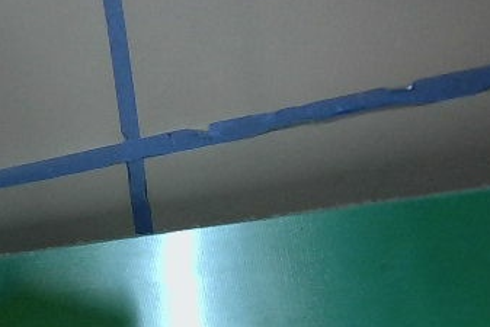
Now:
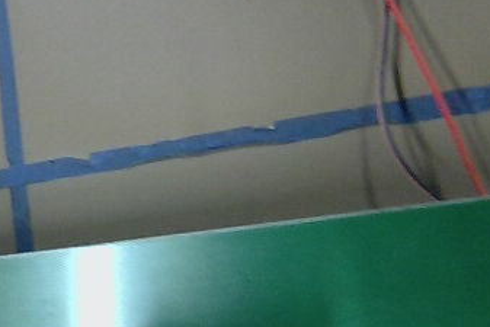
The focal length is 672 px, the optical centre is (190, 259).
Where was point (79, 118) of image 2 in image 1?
[196, 87]
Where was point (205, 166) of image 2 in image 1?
[335, 132]
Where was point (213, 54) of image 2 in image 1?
[342, 11]
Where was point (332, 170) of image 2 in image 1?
[479, 131]
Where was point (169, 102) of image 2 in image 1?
[294, 66]
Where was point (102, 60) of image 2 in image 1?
[220, 24]
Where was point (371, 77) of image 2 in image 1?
out of view
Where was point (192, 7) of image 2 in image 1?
out of view
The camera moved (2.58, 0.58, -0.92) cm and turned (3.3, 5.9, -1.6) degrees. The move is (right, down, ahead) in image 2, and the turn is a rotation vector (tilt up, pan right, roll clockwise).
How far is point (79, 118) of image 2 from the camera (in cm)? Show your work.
Match in image 1: (196, 87)
Lens distortion: small
Without the rotation = (196, 87) rotated by (-3.3, -5.9, 1.6) degrees = (131, 126)
Disparity in x = 131 - 79 = 52 px
Pixels from centre = 131 - 190 = -59 px
Depth = (focal length * move right - pixels from centre * move ahead) / disparity = (672 * 2.58 - (-59) * (-0.92)) / 52 = (1733.76 - 54.28) / 52 = 1679.48 / 52 = 32.3 cm
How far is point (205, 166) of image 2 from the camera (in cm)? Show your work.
Match in image 1: (335, 132)
Lens distortion: small
Without the rotation = (335, 132) rotated by (-3.3, -5.9, 1.6) degrees = (266, 177)
Disparity in x = 266 - 205 = 61 px
Pixels from centre = 266 - 190 = 76 px
Depth = (focal length * move right - pixels from centre * move ahead) / disparity = (672 * 2.58 - 76 * (-0.92)) / 61 = (1733.76 - (-69.92)) / 61 = 1803.68 / 61 = 29.6 cm
